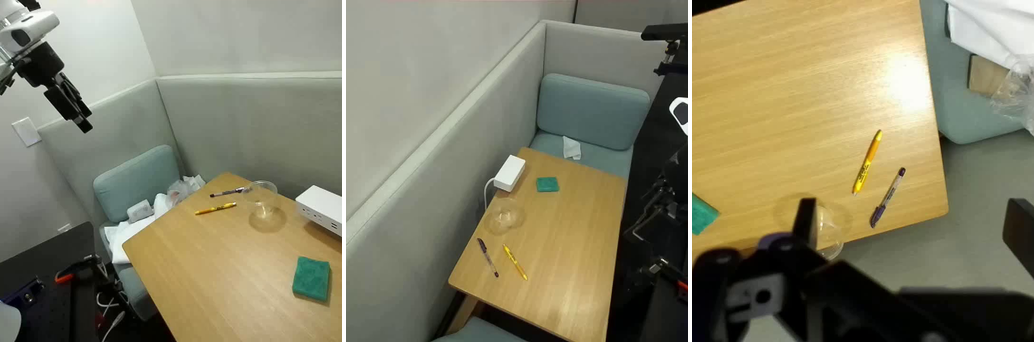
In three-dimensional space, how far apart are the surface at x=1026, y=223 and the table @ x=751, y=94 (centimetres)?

~48.5 centimetres

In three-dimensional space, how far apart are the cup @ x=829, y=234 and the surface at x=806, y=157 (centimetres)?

~18.5 centimetres

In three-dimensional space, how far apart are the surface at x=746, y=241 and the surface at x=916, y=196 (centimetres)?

~35.5 centimetres

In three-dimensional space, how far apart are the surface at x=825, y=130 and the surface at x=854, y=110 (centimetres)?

~5.9 centimetres

